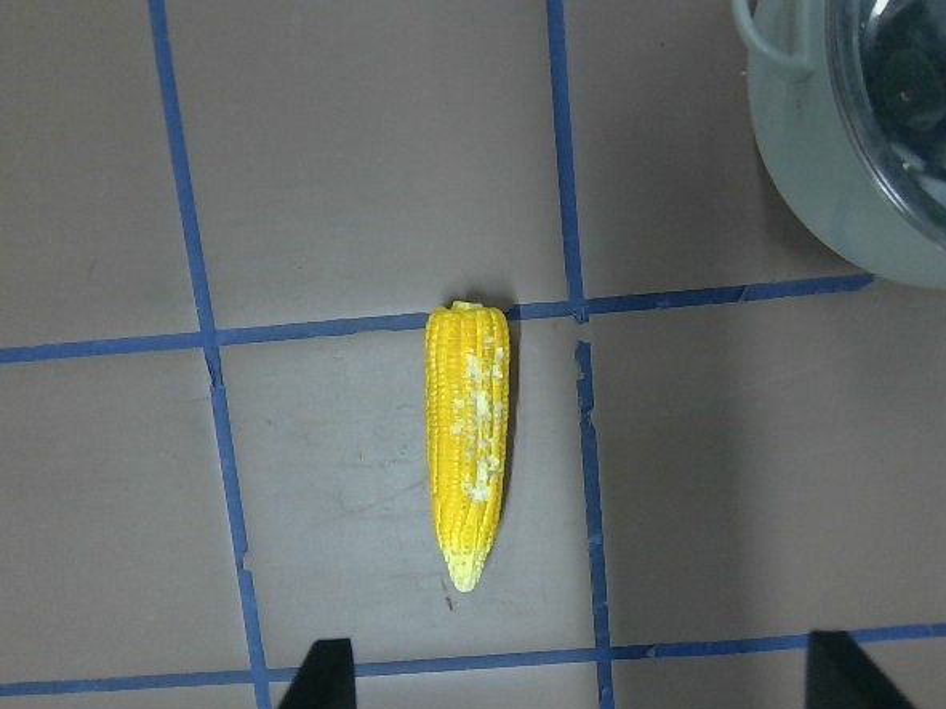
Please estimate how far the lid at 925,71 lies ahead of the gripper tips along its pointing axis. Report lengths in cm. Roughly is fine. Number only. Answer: 26
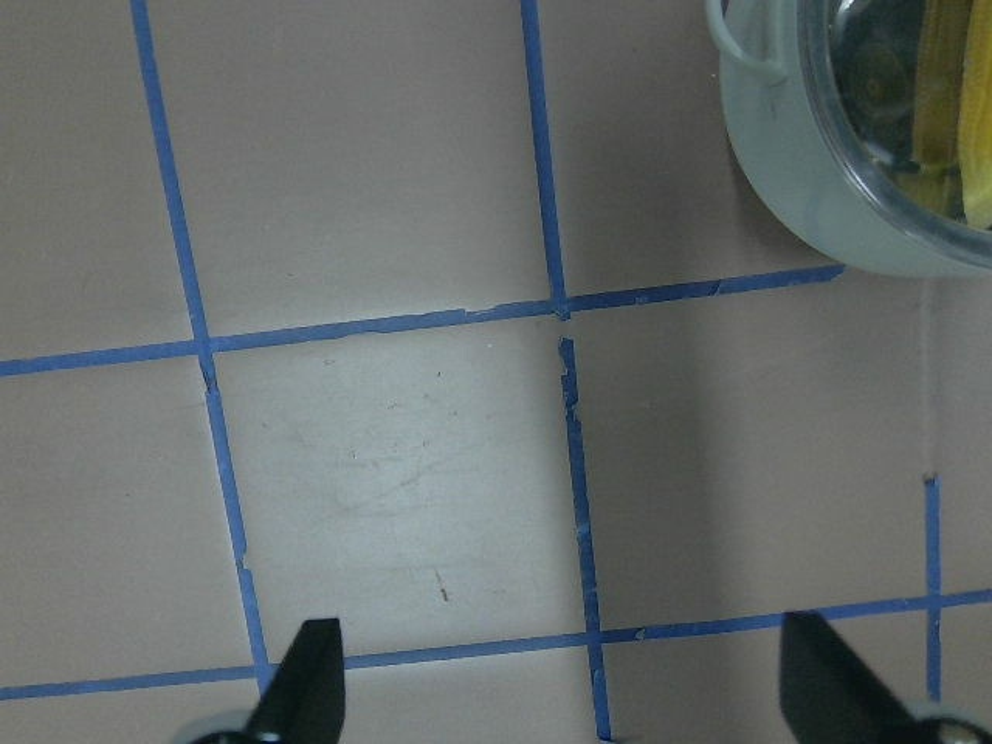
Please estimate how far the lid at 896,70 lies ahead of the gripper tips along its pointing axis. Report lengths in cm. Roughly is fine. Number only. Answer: 26
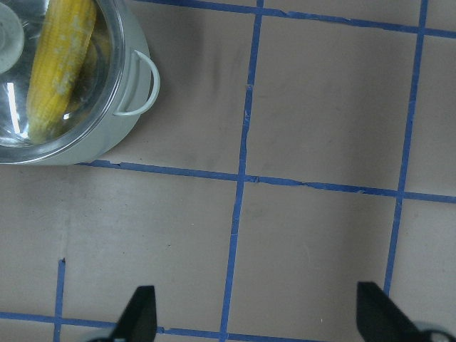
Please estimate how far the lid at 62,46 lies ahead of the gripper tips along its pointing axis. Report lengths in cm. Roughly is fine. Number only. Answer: 23
